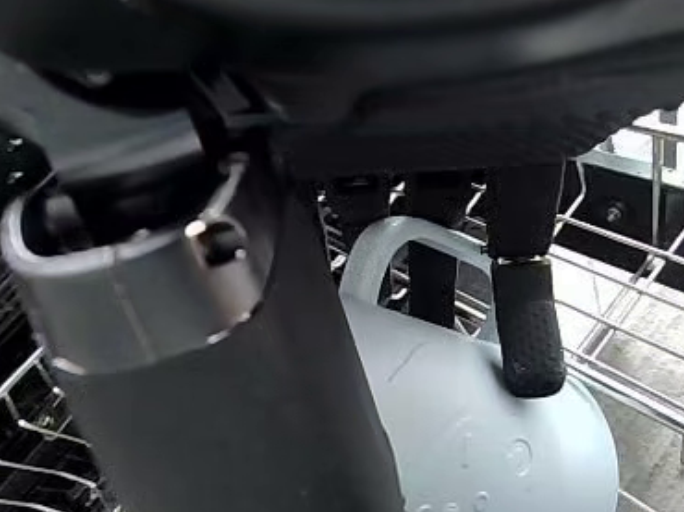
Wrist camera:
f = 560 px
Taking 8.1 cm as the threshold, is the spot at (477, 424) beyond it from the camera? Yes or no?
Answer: yes
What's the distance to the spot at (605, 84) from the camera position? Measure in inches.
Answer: 2.1 in
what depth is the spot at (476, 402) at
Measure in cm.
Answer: 13.4 cm
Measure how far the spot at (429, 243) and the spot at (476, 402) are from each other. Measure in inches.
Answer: 1.7 in
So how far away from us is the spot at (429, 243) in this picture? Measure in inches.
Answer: 5.9 in
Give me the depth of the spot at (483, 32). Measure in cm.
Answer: 4.8 cm
